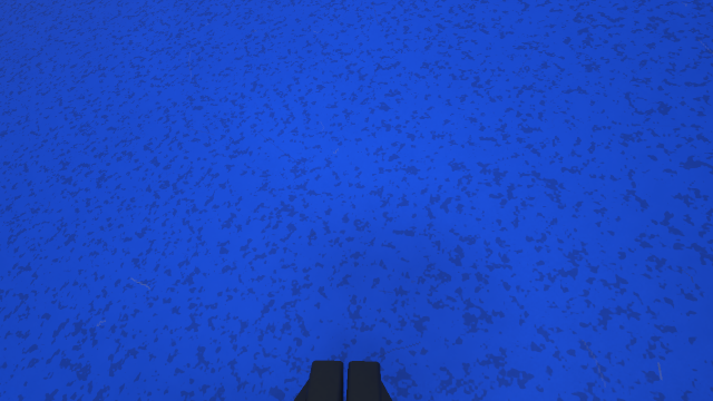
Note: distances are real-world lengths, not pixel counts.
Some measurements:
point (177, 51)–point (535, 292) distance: 23.0cm.
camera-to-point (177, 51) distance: 22.8cm.
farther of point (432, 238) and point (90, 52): Point (90, 52).
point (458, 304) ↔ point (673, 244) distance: 7.1cm.
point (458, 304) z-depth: 12.2cm.
